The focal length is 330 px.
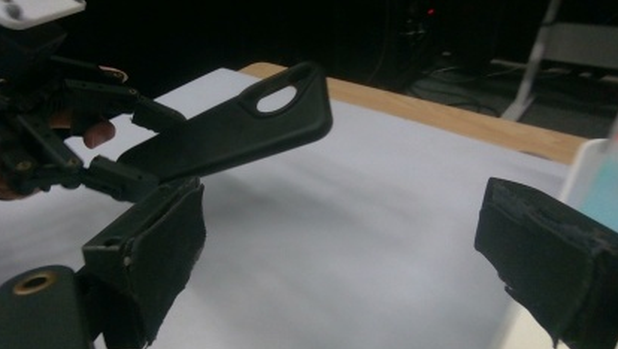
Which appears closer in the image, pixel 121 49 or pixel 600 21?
pixel 121 49

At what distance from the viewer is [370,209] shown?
0.32 m

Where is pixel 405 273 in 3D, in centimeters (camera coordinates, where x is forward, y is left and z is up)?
(26.0, -7.7, -8.0)

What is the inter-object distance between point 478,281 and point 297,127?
18.3cm

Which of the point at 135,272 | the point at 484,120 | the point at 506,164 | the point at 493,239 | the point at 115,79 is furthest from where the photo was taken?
the point at 484,120

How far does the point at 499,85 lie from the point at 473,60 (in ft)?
0.90

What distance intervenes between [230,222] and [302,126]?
16.3 centimetres

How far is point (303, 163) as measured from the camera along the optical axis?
1.265ft

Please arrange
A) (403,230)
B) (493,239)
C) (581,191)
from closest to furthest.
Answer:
(493,239) → (581,191) → (403,230)

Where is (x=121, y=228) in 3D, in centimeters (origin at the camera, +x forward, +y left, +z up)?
(6.5, 3.8, -1.1)

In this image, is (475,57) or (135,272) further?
(475,57)

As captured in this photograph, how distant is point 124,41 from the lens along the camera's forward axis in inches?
41.03

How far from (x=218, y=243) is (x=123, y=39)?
1.03m

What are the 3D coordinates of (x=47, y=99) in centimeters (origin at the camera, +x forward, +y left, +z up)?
(21.3, 17.4, 5.0)

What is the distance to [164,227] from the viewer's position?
2.83 inches

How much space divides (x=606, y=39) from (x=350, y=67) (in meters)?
1.01

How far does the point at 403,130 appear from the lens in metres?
0.42

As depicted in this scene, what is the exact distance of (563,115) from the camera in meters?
1.50

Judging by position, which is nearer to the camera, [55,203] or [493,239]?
[493,239]

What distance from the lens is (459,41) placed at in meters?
1.74

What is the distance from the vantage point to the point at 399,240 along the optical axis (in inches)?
11.27

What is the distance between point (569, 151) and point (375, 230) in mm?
272

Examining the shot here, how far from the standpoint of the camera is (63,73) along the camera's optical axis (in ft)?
0.75
